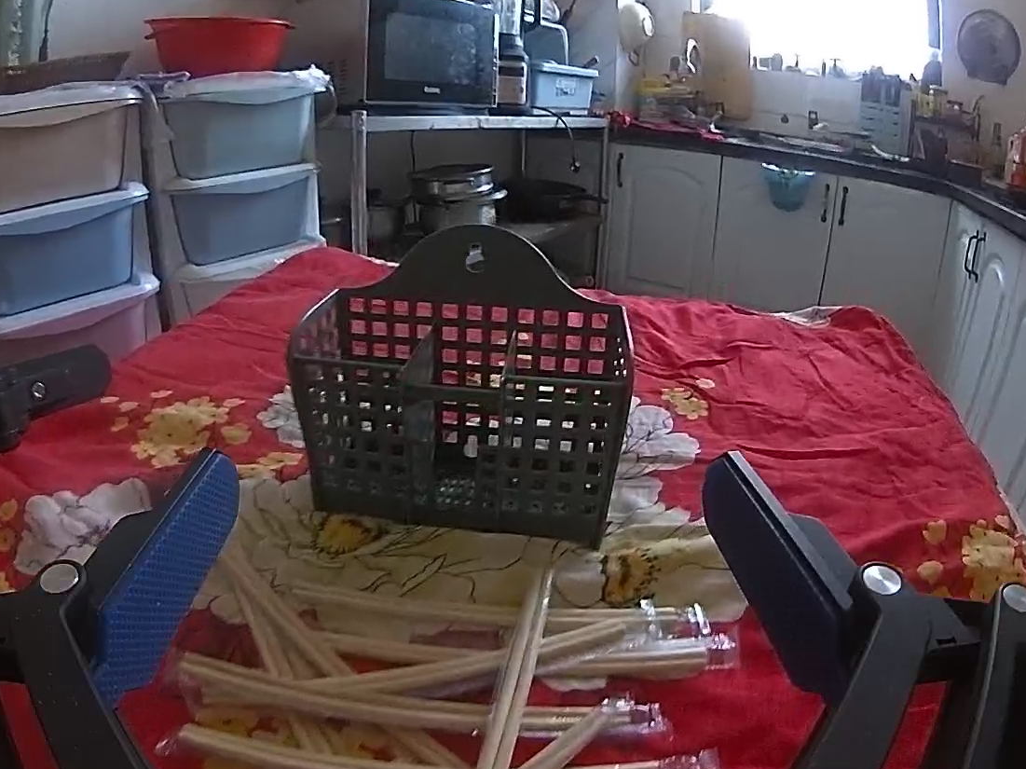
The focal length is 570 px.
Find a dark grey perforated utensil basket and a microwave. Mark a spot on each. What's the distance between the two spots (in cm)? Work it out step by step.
Dark grey perforated utensil basket: pixel (467, 404), depth ≈ 28.7 cm
Microwave: pixel (431, 50), depth ≈ 120.8 cm
Difference in the image plane ≈ 62.2 cm
Depth difference = 120.8 - 28.7 = 92.1 cm
Distance = √(difference in the image plane² + depth difference²) = √(62.2² + 92.1²) = 111.1 cm
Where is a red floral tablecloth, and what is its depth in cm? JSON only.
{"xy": [832, 414], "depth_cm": 39.8}
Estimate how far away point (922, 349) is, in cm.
146.1
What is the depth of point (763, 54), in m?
2.083
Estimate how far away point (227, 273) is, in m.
0.975
